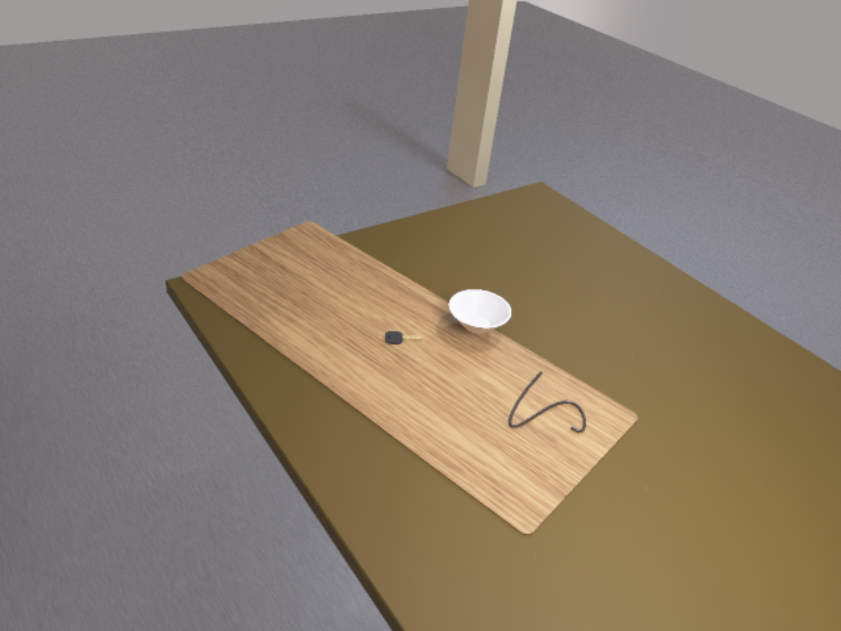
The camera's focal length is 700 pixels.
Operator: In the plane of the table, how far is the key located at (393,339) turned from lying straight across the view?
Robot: 5°.
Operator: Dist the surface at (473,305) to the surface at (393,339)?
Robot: 0.151 metres.
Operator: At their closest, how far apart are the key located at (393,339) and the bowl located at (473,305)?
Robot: 0.057 metres.
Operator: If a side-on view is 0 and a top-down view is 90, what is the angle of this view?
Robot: 37°.
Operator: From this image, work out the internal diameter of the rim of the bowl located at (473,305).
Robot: 0.091 metres.
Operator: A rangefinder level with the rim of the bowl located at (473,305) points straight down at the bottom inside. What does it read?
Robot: 0.031 metres.
